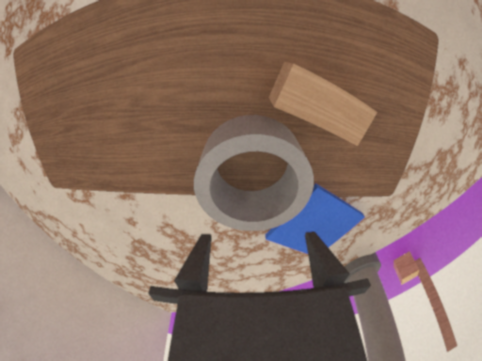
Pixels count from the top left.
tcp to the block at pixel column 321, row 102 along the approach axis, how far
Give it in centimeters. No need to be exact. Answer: 6 cm
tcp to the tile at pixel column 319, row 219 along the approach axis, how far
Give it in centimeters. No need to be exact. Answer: 9 cm
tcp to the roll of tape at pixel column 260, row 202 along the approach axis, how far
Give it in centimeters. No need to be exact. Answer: 8 cm
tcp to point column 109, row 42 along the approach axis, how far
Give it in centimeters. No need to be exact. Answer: 9 cm
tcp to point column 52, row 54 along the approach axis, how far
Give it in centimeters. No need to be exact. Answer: 9 cm
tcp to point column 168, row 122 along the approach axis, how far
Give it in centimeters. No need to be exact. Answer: 10 cm
